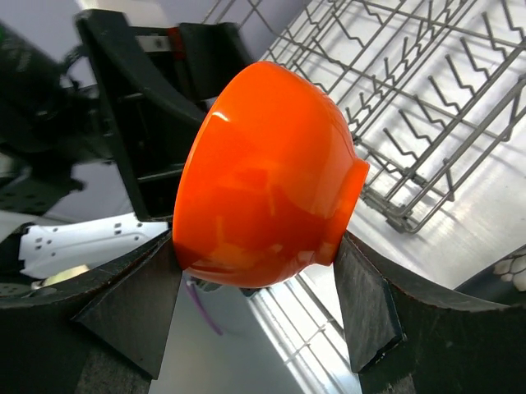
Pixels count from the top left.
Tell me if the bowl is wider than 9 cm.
No.
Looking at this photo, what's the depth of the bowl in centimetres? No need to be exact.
About 11 cm.
